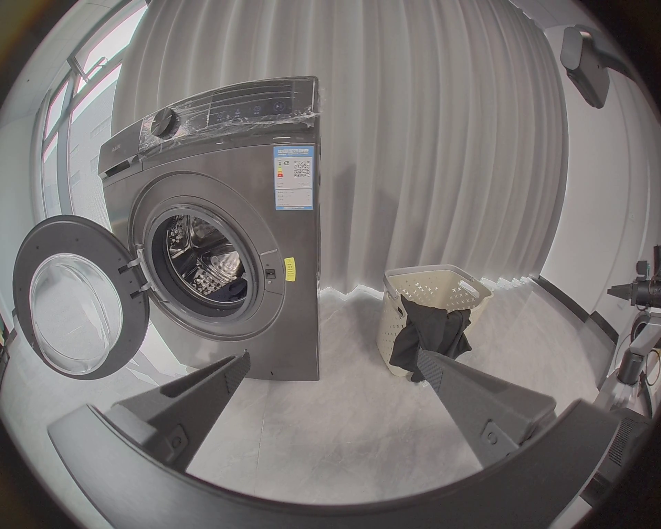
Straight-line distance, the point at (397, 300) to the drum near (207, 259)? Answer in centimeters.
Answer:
76.1 centimeters.
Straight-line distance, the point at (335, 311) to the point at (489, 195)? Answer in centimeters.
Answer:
115.7 centimeters.
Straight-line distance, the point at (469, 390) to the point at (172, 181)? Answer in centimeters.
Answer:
48.4 centimeters.
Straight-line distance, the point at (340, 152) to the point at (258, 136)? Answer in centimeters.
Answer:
62.2 centimeters.
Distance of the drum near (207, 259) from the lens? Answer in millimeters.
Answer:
679 millimeters.
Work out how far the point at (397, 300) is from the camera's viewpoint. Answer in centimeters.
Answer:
51.6 centimeters.
